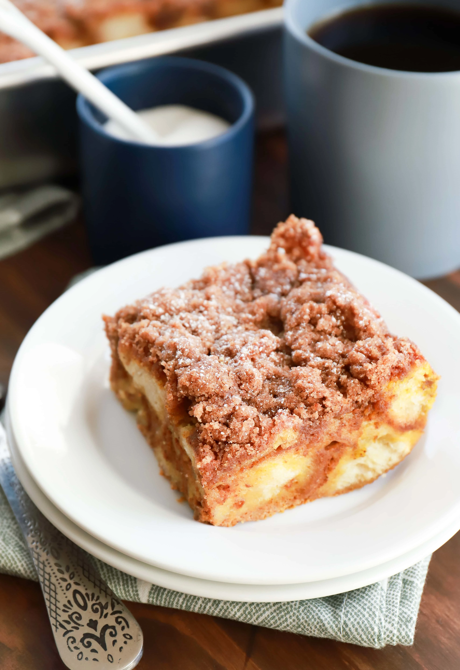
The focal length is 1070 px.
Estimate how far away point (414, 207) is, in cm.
41.0
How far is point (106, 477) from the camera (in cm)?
34.0
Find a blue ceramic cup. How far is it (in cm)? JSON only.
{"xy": [167, 173], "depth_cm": 40.1}
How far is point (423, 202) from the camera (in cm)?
40.8
